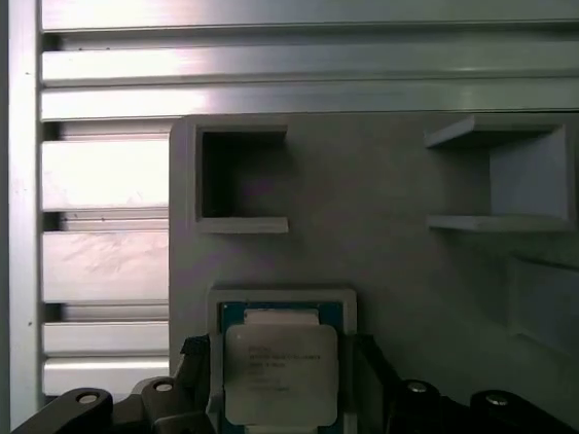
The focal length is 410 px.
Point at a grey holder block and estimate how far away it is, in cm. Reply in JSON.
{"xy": [529, 150], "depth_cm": 14.5}
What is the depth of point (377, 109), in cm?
17.8
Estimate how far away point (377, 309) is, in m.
0.17
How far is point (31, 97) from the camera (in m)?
0.18
